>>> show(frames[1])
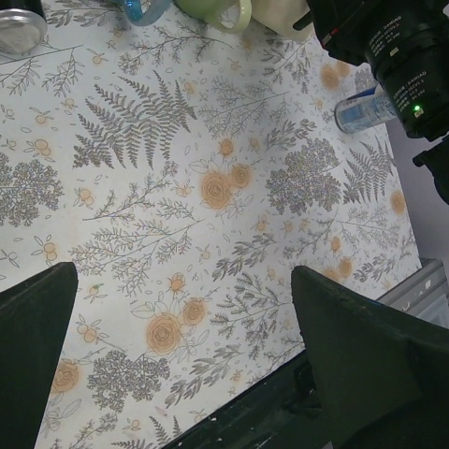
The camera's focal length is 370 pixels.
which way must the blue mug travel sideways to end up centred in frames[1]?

right

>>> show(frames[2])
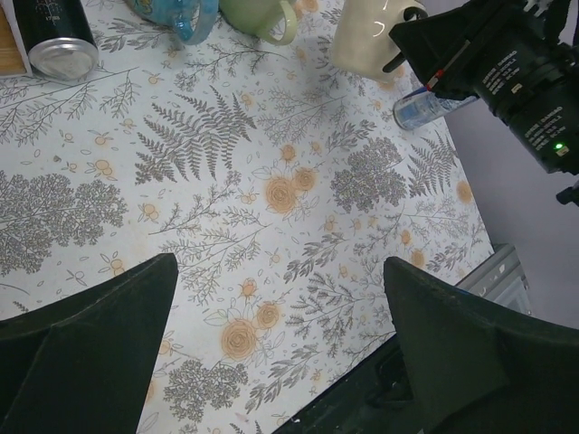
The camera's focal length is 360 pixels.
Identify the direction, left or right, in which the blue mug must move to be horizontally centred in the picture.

right

